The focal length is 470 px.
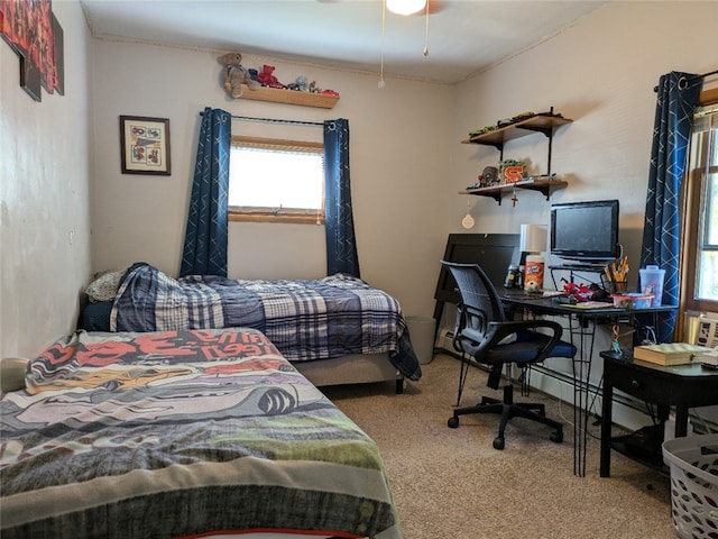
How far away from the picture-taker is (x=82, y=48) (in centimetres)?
313

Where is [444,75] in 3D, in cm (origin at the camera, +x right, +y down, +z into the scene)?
(80, -180, 440)

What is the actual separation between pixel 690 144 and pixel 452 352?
2.64 m

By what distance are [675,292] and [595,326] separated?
1.87 ft

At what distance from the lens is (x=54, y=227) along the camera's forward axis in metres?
2.21

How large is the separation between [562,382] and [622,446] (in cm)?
112

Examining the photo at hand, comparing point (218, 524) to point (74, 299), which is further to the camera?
point (74, 299)

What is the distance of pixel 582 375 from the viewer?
3.14m

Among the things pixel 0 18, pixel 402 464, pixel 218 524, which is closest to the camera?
pixel 218 524

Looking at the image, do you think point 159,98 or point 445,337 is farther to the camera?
point 445,337

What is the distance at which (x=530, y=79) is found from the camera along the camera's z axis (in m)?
3.63

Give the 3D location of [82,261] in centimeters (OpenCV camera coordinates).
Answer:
(-178, -5, 304)

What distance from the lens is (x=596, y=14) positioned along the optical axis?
119 inches

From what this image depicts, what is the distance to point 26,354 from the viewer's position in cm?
172

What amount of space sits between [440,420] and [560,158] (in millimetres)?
2001

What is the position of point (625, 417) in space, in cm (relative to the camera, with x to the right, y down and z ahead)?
(157, 87, 278)

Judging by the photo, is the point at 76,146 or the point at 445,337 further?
the point at 445,337

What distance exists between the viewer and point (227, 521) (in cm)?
104

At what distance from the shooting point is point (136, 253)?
12.5 ft

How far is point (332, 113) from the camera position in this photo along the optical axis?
169 inches

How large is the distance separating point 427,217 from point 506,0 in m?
2.08

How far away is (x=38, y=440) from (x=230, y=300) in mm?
1890

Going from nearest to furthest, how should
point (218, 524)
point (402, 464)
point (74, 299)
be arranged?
1. point (218, 524)
2. point (402, 464)
3. point (74, 299)
